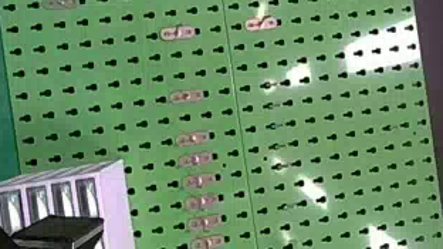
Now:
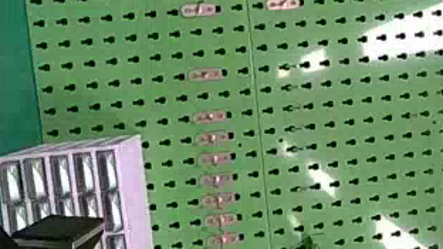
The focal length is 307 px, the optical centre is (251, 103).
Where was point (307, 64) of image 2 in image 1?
[287, 82]
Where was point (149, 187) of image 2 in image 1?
[133, 213]
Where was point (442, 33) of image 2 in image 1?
[415, 47]
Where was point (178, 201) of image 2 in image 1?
[163, 226]
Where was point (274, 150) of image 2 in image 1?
[259, 168]
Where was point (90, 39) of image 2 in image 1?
[68, 65]
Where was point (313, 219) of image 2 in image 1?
[301, 237]
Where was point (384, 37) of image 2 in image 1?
[360, 53]
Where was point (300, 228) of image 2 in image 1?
[289, 246]
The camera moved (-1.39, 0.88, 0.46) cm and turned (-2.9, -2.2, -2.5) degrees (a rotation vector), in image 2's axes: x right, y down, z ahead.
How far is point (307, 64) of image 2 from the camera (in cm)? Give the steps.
Match in image 1: (287, 82)
Lens distortion: small
With the camera's turn undone = (287, 82) rotated by (2.9, 2.2, 2.5) degrees = (300, 68)
Parallax in x = 300 - 307 = -7 px, too small to triangulate
Depth by eye: about 75.8 cm
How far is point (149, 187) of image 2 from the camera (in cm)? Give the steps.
Match in image 1: (133, 213)
Lens distortion: small
With the camera's turn undone = (133, 213) rotated by (2.9, 2.2, 2.5) degrees = (144, 190)
Parallax in x = 144 - 149 = -5 px, too small to triangulate
Depth by eye: about 73.6 cm
